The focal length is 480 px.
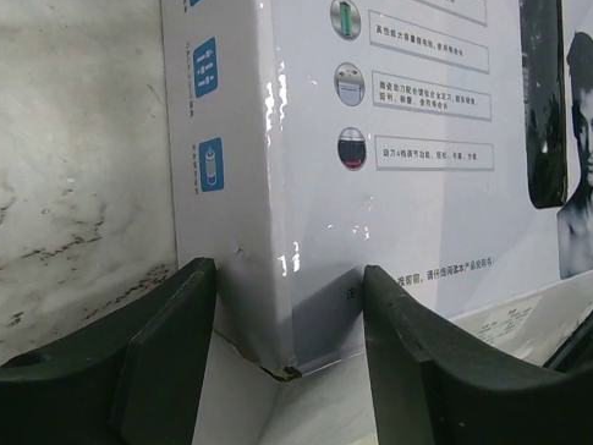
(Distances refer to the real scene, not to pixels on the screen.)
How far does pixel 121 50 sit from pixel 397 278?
0.121m

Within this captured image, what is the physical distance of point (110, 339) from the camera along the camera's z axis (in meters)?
0.086

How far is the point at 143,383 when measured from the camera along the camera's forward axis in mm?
92

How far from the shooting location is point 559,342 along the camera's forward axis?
14.72 inches

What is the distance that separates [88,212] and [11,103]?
3.9 cm

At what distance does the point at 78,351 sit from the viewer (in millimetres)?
80

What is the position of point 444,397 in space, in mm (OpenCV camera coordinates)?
(21, 25, 67)

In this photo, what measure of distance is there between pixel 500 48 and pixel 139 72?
0.147 metres

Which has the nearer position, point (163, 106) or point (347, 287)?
point (347, 287)

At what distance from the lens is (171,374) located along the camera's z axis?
110 mm

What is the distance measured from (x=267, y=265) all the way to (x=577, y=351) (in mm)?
375

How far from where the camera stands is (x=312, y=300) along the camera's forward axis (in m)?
0.132

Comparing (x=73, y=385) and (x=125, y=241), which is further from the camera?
(x=125, y=241)

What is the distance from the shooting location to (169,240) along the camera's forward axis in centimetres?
17.4

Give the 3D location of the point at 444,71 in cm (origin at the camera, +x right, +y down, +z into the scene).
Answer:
(5.4, -5.6, 17.4)

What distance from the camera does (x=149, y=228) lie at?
0.169m

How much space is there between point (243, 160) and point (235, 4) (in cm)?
4.3

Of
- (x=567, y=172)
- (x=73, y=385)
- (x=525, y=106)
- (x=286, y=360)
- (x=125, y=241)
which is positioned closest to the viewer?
(x=73, y=385)

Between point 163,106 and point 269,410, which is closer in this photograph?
point 269,410

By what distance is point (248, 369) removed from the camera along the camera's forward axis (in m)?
0.139

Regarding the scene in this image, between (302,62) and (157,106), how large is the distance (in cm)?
6.5

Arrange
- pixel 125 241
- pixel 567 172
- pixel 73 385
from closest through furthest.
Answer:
pixel 73 385, pixel 125 241, pixel 567 172

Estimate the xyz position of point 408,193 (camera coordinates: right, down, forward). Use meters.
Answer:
(0.038, -0.010, 0.159)
